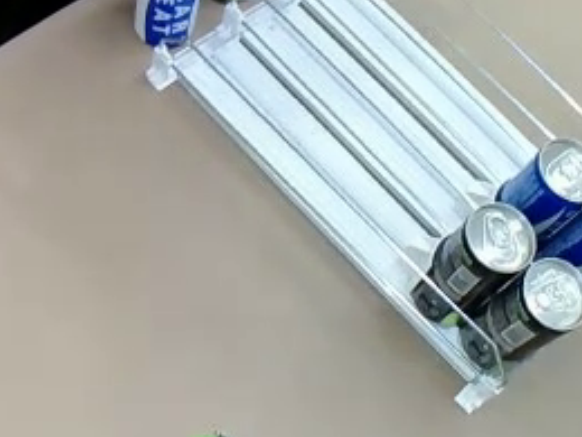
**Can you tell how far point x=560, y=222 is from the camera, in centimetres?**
55.8 centimetres.

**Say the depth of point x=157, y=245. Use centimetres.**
61.2 centimetres.

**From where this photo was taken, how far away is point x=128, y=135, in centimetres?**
64.4 centimetres.

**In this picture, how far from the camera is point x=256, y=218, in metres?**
0.638 metres.

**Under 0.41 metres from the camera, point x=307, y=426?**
No.

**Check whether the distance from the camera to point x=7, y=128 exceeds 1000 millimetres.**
No.

